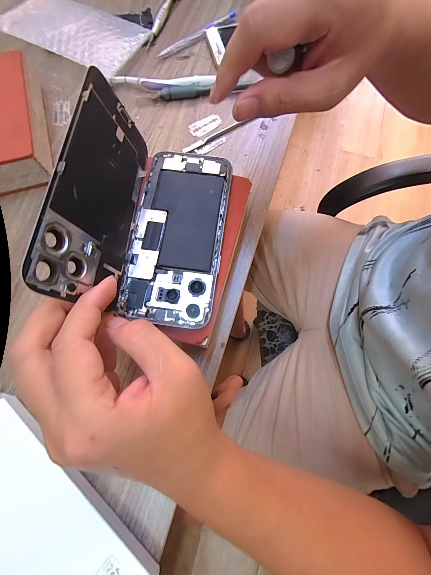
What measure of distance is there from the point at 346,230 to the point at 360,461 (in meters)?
0.347

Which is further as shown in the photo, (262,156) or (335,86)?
(262,156)

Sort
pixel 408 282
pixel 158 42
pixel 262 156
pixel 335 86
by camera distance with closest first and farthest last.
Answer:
pixel 335 86
pixel 408 282
pixel 262 156
pixel 158 42

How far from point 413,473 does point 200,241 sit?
0.391 m

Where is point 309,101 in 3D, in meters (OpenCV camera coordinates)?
(0.065, -0.129, 0.172)

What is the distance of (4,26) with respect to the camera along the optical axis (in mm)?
322

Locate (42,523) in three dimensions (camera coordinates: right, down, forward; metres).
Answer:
(-0.125, 0.172, 0.180)

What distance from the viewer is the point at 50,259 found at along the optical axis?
13.8 centimetres

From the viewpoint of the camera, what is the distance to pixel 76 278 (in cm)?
15.6

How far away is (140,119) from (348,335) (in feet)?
1.274

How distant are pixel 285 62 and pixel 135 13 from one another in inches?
14.79

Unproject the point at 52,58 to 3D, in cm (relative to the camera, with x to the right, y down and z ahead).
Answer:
(-21.7, -30.4, 32.9)

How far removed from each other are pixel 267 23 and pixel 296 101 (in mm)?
46

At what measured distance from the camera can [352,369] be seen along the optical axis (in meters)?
0.333

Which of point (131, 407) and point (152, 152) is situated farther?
point (152, 152)

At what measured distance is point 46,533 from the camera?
177mm

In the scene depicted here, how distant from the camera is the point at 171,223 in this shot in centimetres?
21.5

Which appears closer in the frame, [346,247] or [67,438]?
[67,438]

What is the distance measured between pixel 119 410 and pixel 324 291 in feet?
1.215

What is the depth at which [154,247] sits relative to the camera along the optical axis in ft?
0.683

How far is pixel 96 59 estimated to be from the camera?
31.5cm

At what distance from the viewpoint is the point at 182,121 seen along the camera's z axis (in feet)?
1.019

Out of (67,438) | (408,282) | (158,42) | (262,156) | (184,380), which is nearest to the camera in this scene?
(67,438)
